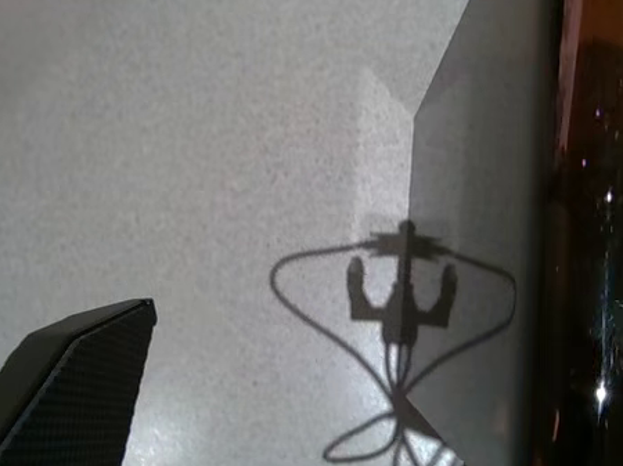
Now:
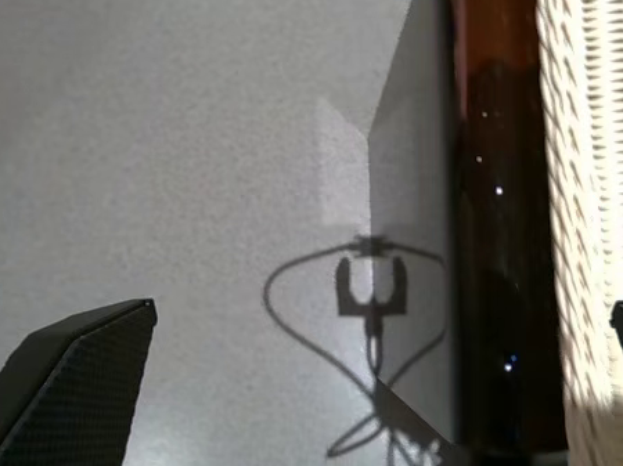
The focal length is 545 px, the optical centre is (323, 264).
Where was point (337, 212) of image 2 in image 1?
[371, 198]
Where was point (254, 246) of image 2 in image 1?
[274, 228]
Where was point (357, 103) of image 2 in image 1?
[407, 77]
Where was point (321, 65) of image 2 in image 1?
[370, 32]
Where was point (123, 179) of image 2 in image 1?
[140, 140]
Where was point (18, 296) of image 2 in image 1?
[16, 257]
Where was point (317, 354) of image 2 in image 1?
[333, 355]
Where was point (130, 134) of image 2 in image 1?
[152, 92]
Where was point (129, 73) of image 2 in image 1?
[157, 24]
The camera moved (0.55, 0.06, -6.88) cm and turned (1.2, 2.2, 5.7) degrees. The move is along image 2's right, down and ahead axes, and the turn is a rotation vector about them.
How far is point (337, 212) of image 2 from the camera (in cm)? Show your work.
Same point in image 1: (371, 198)
Lens distortion: small
Corrected for the turn = (371, 198) rotated by (-1.2, -2.2, -5.7) degrees = (344, 206)
Parallax in x = 344 - 337 = 7 px, too small to triangulate
Estimated depth ~ 63.6 cm
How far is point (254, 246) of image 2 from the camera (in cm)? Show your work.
Same point in image 1: (274, 228)
Lens distortion: small
Corrected for the turn = (274, 228) rotated by (-1.2, -2.2, -5.7) degrees = (250, 245)
Parallax in x = 250 - 254 = -4 px, too small to triangulate
Estimated depth ~ 64.7 cm
